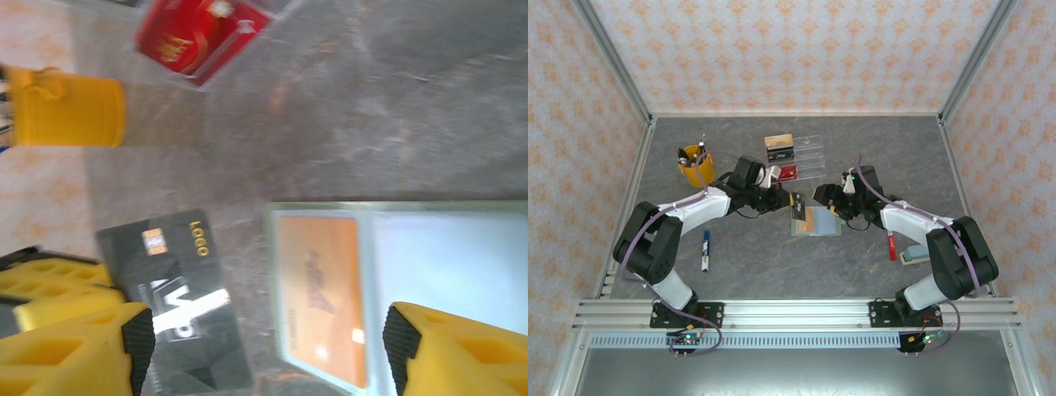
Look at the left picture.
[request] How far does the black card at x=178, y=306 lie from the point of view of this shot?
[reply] About 0.143 m.
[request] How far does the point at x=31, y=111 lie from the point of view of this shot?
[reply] About 0.347 m.
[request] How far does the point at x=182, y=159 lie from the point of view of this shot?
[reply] About 0.298 m.
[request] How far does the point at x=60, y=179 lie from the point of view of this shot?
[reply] About 0.636 m.
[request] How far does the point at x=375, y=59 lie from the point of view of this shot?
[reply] About 0.146 m.
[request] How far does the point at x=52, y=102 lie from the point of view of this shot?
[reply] About 0.358 m.
